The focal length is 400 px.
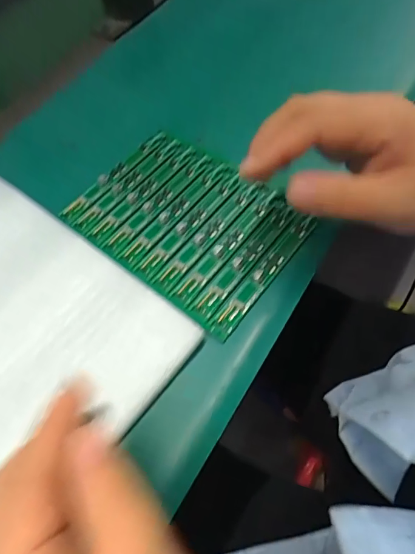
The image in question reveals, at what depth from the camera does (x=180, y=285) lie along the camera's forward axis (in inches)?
10.50

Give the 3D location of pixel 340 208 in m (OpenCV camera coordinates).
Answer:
(0.067, -0.035, 0.204)

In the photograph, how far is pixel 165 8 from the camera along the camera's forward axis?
1.674 feet

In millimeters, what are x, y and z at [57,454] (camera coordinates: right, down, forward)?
(-50, 59, 135)

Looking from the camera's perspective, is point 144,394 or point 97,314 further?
point 97,314

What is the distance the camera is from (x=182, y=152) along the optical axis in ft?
1.076

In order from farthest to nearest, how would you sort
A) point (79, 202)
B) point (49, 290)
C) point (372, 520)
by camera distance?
1. point (79, 202)
2. point (49, 290)
3. point (372, 520)

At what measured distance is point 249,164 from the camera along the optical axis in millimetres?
213

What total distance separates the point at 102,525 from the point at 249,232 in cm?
20.2

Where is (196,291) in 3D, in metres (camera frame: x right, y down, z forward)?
(-0.007, 0.009, 0.263)

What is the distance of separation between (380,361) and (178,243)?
0.324m

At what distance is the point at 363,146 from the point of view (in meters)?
0.201

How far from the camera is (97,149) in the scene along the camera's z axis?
766 mm

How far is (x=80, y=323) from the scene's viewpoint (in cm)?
25.2

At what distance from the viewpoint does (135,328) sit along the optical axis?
0.246m

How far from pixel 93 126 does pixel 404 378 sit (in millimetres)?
641

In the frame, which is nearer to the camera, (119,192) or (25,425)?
(25,425)

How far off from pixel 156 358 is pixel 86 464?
0.338 feet

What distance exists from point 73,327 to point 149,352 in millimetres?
52

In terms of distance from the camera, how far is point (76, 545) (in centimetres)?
11.7

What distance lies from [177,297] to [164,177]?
108mm

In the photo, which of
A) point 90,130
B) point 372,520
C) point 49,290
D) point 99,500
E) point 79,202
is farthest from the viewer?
point 90,130

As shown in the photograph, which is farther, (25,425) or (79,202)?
(79,202)
